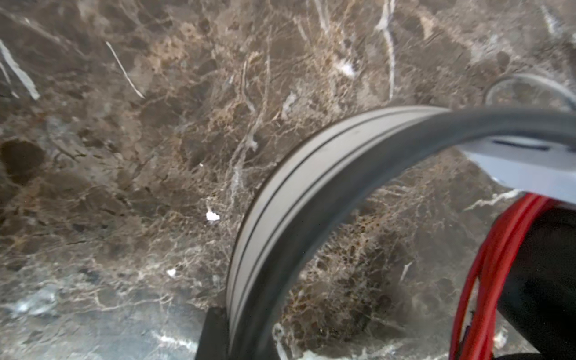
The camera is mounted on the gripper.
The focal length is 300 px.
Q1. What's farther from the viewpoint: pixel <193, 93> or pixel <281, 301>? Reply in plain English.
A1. Pixel <193, 93> is more distant.

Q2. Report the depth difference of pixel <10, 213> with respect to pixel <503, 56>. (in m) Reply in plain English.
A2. Roughly -0.163 m.

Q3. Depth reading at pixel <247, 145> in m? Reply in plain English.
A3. Close to 0.154 m.

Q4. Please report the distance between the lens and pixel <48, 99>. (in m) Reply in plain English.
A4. That's 0.107 m.

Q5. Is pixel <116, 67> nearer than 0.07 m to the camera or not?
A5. no

